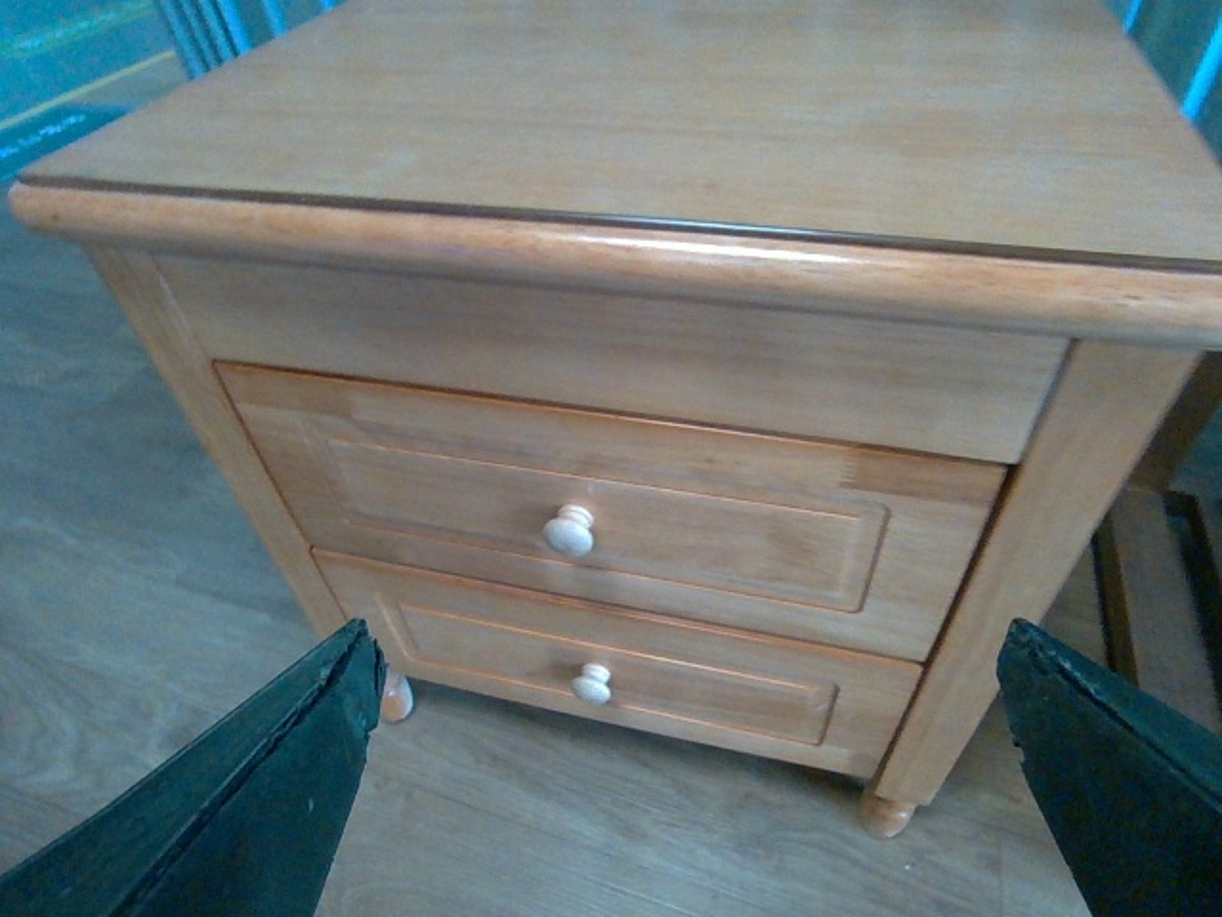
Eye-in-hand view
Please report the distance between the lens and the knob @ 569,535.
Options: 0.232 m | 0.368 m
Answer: 0.368 m
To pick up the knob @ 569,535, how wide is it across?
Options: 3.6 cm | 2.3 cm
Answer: 2.3 cm
